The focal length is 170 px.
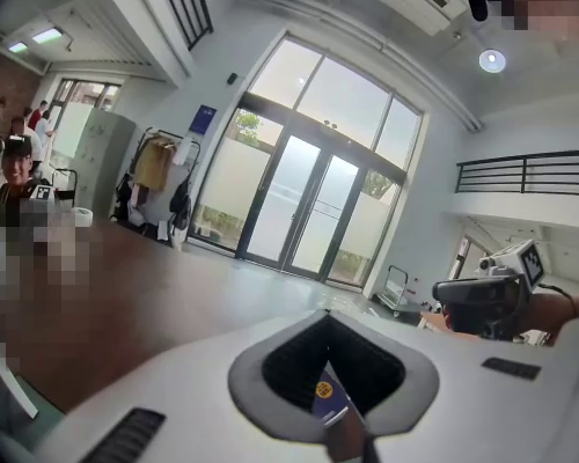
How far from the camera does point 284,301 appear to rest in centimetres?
76.0

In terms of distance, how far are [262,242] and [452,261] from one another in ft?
14.566

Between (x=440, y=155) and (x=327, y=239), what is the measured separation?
10.467ft

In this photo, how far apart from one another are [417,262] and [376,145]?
260.7 centimetres

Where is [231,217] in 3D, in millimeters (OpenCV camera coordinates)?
(-1017, -244, 3045)

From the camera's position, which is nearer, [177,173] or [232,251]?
[177,173]

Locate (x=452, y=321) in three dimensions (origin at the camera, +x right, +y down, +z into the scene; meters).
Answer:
(0.245, 0.148, 0.185)

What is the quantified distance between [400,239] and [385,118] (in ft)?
8.420

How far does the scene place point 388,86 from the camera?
2731mm

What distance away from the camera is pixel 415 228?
2950 millimetres

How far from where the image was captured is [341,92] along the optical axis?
109.91 inches

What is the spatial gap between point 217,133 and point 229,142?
0.306 meters

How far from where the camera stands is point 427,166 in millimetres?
2791

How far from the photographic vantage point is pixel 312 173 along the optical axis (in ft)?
9.839

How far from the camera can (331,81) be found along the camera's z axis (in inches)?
108.16

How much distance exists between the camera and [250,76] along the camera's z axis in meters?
2.515

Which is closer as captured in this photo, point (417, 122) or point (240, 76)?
point (240, 76)

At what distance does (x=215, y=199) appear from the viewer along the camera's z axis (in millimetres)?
2977

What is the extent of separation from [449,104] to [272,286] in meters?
4.971

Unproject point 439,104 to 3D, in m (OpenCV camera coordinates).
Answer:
(3.312, -2.969, 2.528)
